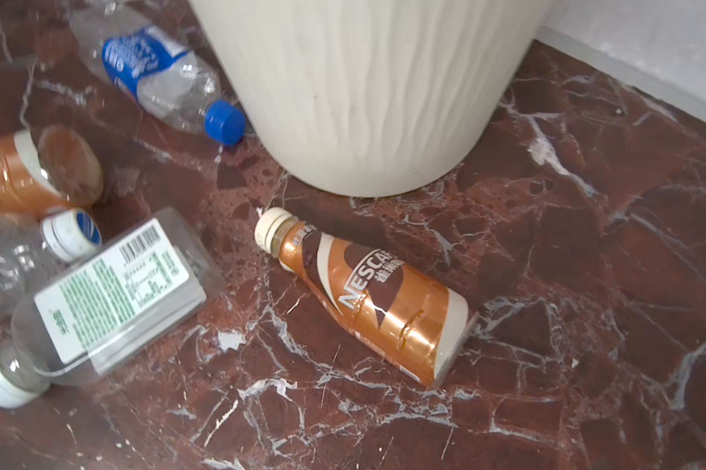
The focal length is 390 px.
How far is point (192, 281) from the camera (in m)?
0.264
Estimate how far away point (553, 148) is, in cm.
32.8
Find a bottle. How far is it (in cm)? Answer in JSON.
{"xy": [124, 297], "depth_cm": 25.9}
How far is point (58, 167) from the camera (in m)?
0.276
